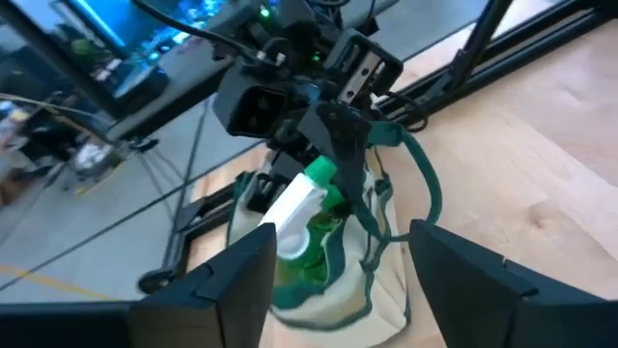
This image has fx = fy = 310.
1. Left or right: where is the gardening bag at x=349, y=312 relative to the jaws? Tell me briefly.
My answer: right.
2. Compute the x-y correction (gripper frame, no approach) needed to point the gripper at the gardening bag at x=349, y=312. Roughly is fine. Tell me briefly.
Move 2 cm right and 11 cm down.
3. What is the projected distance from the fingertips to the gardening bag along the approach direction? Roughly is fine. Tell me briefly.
8 cm more.
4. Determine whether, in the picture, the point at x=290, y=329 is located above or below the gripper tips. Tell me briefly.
The point at x=290, y=329 appears below the gripper tips in the picture.
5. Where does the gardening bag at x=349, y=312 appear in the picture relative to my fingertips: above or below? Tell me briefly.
The gardening bag at x=349, y=312 appears below the fingertips in the picture.
